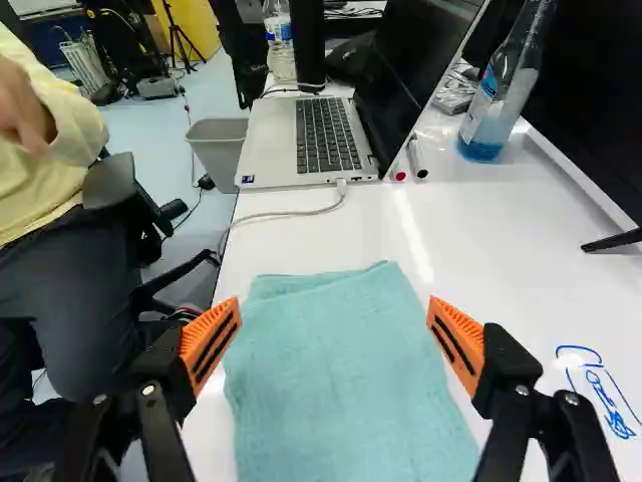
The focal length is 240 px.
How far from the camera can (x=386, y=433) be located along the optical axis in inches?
6.93

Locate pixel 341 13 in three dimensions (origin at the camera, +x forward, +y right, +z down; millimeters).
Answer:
(1362, 71, -1379)

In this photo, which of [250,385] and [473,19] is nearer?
[250,385]

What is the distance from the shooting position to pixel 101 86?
251.5 centimetres

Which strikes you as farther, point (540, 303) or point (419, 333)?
point (540, 303)

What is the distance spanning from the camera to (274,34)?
524mm

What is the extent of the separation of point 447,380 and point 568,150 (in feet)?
1.240

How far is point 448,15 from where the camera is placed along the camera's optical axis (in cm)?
26.3

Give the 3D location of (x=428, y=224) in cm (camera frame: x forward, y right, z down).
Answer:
(32.1, 13.3, -3.5)

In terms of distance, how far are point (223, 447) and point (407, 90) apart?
0.444 m

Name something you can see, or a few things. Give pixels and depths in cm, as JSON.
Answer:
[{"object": "green towel", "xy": [336, 373], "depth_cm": 20.0}, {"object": "white bench", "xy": [492, 236], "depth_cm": 30.9}, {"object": "laptop", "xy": [272, 141], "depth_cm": 43.4}]

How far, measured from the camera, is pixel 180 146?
1926 mm

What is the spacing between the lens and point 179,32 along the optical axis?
2.909m

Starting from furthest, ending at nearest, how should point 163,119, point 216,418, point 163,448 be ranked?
point 163,119
point 216,418
point 163,448

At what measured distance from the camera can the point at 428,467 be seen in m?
0.165

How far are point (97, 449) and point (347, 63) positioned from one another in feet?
2.467

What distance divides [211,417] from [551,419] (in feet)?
0.727

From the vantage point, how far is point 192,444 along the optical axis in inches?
7.16
